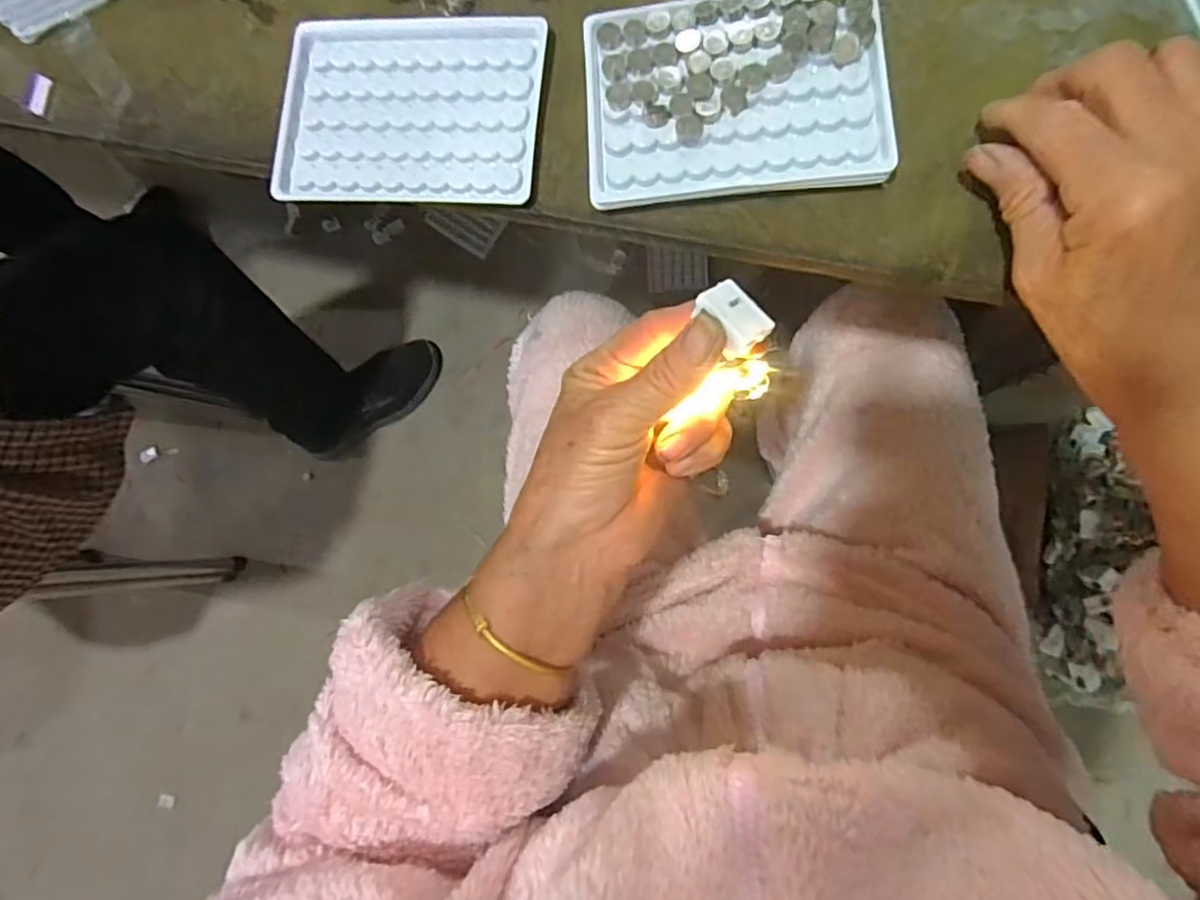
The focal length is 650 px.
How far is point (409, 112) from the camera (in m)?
0.316
